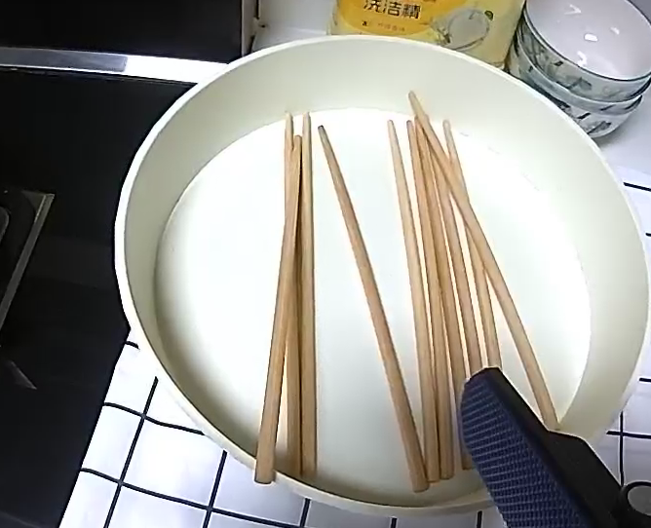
Could you estimate how far the point at (593,152) is from the camera?
(A) 682 mm
(B) 171 mm
(C) 342 mm
(C)
I'd like to know which is nearer the camera: the point at (631,190) or the point at (199,194).
(A) the point at (199,194)
(B) the point at (631,190)
(A)
Does the point at (643,310) or the point at (442,119) sit farther from the camera?
(A) the point at (442,119)
(B) the point at (643,310)
(A)
What is the true 3D distance from the point at (240,300) to the point at (442,119)?
(A) 281 mm
(B) 136 mm
(C) 195 mm
(C)
Along the viewing direction, how far away is the point at (66,410)?
(A) 643 mm
(B) 141 mm
(C) 301 mm
(D) 1373 mm
(C)
